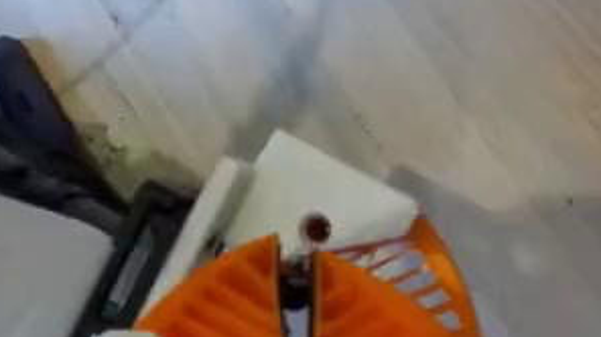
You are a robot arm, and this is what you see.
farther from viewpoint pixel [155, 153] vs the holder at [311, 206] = pixel [155, 153]
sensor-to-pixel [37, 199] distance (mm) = 269
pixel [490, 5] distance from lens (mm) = 391
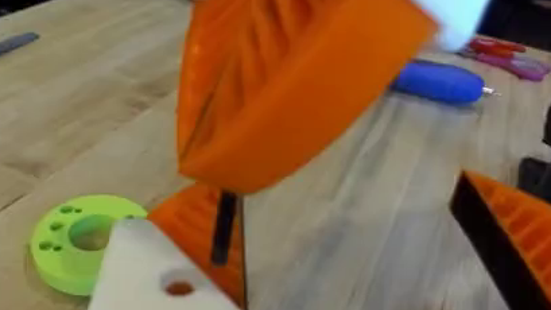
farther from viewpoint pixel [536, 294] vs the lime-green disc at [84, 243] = lime-green disc at [84, 243]
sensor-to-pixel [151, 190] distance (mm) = 426
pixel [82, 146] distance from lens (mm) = 462
